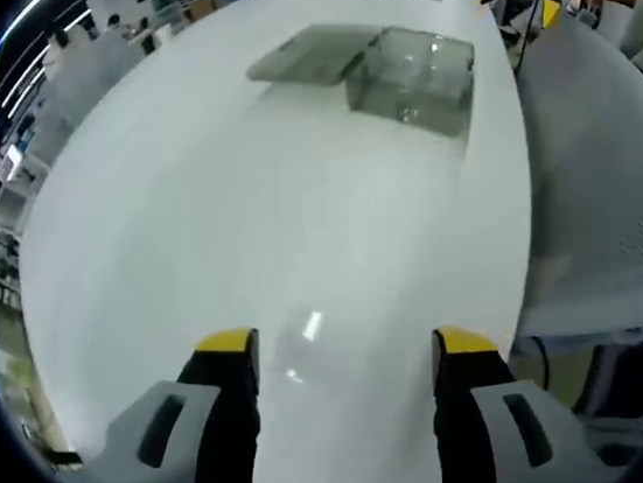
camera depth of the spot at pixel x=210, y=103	28.0cm
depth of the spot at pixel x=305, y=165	20.7cm
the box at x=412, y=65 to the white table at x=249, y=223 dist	26.1cm
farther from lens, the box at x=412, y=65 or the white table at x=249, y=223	the box
